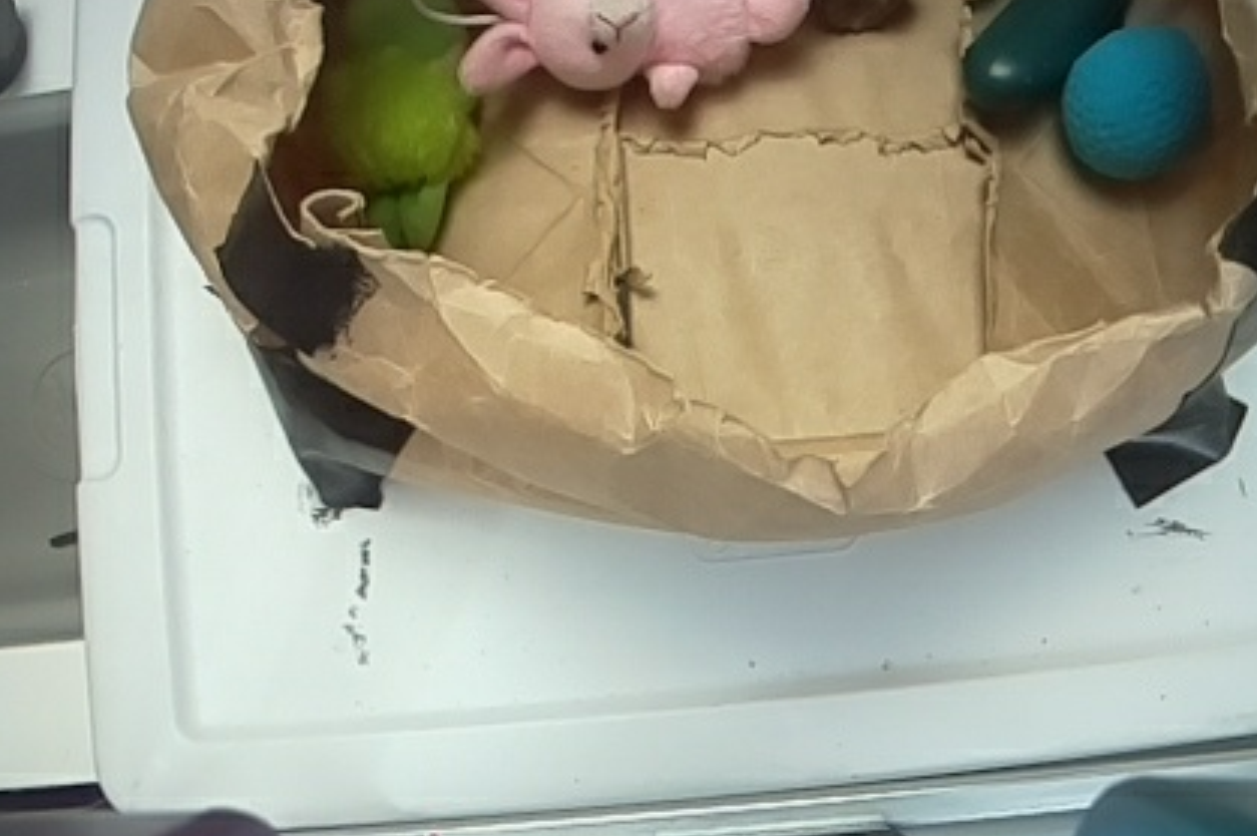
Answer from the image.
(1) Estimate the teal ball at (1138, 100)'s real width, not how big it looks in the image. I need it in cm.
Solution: About 3.9 centimetres
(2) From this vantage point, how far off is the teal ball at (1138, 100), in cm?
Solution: About 25.9 centimetres
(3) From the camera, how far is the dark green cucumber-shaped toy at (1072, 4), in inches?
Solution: About 10.7 inches
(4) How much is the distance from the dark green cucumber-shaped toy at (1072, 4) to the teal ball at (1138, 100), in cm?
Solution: About 3.7 centimetres
